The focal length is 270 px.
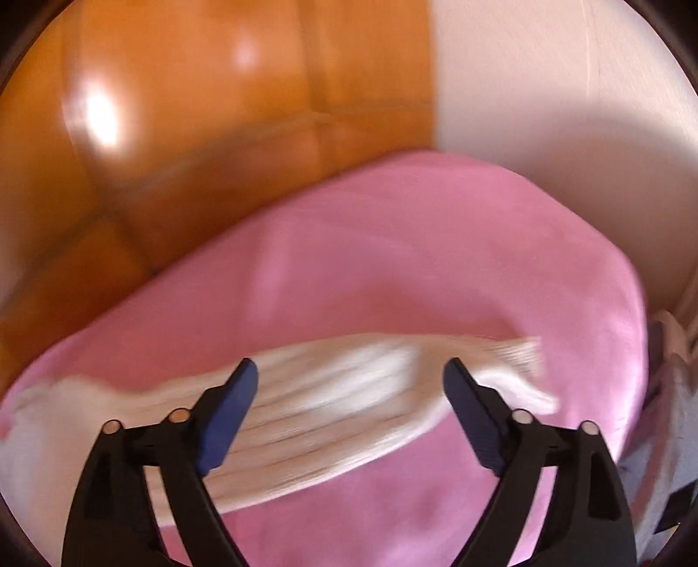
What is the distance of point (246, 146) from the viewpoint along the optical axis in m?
0.385

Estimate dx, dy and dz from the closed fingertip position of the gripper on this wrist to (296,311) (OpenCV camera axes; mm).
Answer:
(-51, -16, 120)

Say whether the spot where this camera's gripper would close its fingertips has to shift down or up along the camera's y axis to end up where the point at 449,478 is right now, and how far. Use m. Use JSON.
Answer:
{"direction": "down", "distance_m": 0.094}

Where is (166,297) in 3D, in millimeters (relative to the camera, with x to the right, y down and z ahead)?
(-237, 11, 290)

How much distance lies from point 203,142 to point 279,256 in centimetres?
24.8

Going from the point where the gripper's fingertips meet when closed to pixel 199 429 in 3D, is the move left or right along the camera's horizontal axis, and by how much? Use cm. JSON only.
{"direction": "left", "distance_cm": 4.3}

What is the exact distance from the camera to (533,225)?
31.5 cm

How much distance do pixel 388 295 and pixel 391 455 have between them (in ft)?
0.497

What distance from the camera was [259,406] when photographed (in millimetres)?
183

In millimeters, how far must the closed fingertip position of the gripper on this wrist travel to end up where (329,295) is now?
137

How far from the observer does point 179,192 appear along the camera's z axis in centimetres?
35.2

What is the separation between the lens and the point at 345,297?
26.0 cm

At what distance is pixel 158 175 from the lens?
0.315 m

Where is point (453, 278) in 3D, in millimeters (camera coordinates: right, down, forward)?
(111, -11, 274)

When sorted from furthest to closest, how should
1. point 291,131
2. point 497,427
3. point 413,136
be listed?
point 413,136 > point 291,131 > point 497,427

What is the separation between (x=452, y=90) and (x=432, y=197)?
17.86 inches

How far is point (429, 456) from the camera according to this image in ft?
0.512

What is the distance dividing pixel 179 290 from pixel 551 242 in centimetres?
50.2

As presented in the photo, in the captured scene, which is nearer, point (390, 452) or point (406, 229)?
point (390, 452)

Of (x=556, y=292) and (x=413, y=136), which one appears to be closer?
(x=556, y=292)

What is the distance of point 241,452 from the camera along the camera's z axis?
158 millimetres

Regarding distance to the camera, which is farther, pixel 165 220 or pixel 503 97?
pixel 503 97

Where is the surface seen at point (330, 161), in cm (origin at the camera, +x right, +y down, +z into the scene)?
(-3.8, -25.7, 49.7)

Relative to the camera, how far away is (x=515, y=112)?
1.582 feet

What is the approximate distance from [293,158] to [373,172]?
0.151 metres

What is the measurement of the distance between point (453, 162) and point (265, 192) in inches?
14.21

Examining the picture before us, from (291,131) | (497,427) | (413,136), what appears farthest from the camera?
(413,136)
